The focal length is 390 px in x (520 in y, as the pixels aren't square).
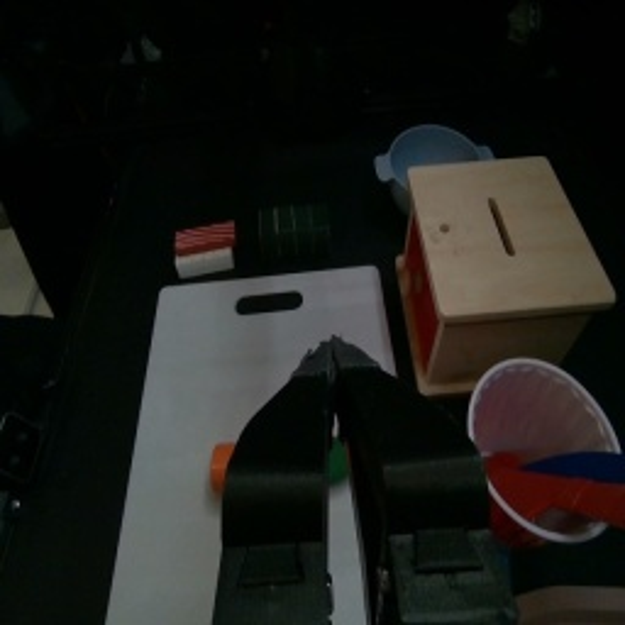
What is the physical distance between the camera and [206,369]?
0.422 m

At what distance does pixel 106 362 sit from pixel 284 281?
217 mm

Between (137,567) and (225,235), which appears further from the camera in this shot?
(225,235)

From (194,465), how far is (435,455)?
0.342 metres

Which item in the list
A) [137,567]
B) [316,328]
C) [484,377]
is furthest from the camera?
[316,328]

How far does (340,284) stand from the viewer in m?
0.472

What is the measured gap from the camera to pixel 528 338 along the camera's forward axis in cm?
35.6

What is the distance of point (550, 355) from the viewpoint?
0.377 m

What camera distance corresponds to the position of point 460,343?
0.355m

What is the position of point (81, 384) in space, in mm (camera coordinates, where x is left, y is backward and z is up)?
(258, -422, -61)

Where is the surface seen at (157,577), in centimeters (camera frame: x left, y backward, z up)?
(13.5, -32.7, -17.2)

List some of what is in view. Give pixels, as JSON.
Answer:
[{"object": "carrot", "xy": [220, 460]}]

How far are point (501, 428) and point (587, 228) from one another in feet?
1.019

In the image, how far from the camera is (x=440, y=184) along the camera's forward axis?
15.65 inches

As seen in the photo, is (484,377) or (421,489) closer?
(421,489)

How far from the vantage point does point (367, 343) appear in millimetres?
430

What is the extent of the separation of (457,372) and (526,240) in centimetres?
11.5

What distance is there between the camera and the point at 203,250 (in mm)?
476
